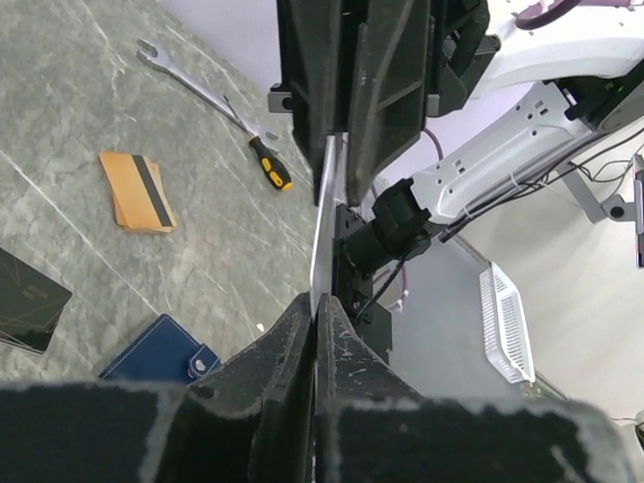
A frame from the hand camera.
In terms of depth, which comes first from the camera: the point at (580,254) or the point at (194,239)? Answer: Measured from the camera, the closer of the point at (580,254) and the point at (194,239) is the point at (194,239).
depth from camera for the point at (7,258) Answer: The point at (7,258) has a depth from the camera of 35.3 cm.
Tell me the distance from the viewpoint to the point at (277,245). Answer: The camera is separated from the point at (277,245) by 59.5 cm.
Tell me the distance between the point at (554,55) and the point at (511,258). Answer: The actual distance between the point at (554,55) and the point at (511,258) is close to 105.7 cm.
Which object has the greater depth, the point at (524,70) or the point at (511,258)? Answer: Of the point at (524,70) and the point at (511,258), the one farther from the camera is the point at (511,258).
